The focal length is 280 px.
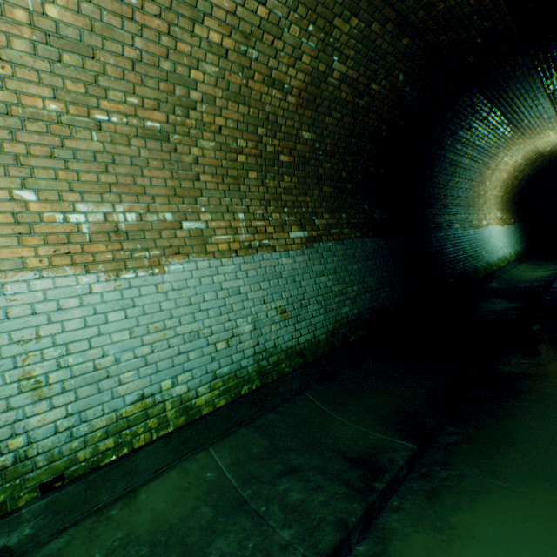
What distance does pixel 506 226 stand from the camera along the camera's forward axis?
12.9m

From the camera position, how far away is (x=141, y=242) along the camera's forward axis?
2.77 m

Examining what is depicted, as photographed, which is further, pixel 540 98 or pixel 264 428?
pixel 540 98

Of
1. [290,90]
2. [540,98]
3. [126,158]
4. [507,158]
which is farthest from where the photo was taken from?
[507,158]

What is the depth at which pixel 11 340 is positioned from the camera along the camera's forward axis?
2.07m

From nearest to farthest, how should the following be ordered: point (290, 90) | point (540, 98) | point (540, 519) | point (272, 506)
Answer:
point (540, 519)
point (272, 506)
point (290, 90)
point (540, 98)

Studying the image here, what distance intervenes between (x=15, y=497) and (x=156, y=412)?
3.21 feet

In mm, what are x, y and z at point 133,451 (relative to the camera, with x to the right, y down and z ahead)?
(-1219, 1454, 2344)

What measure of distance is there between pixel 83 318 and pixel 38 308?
0.31 meters

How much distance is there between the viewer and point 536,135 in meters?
9.27

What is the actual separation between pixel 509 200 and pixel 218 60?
16126mm

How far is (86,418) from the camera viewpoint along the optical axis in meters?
2.24

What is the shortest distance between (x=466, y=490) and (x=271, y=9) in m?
4.68

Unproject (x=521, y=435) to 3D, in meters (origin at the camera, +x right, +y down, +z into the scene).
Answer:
(2.05, 1.32, 2.35)

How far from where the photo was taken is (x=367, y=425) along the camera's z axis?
2.84 metres

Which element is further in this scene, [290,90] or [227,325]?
[290,90]

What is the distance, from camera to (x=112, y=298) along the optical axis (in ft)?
8.29

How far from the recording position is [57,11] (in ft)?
7.07

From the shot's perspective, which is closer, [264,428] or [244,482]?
[244,482]

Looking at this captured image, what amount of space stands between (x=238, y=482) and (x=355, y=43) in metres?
5.24

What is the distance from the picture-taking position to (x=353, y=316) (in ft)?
15.1

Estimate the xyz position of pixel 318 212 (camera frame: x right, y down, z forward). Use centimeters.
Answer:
(65, -107, 455)

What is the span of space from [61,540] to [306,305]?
3.15m
